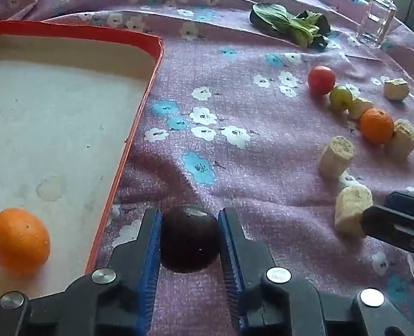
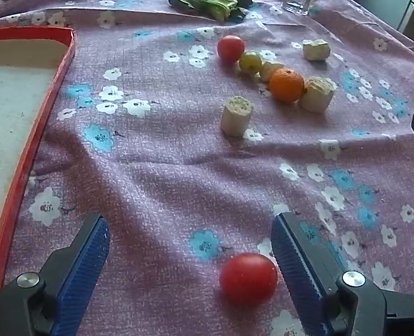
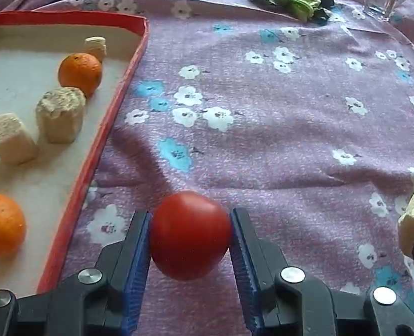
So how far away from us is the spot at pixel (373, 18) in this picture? Approximately 424 mm.
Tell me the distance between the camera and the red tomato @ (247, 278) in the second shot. It's 164 mm away.
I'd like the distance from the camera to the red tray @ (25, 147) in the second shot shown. The red tray @ (25, 147) in the second shot shown sits about 179 mm away.
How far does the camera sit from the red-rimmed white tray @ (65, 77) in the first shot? The red-rimmed white tray @ (65, 77) in the first shot sits about 255 mm away.
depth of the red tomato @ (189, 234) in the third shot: Roughly 108 mm from the viewpoint.
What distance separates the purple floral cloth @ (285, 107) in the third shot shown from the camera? About 255 mm.
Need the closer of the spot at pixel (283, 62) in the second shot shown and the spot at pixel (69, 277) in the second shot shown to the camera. The closer one is the spot at pixel (69, 277) in the second shot shown.
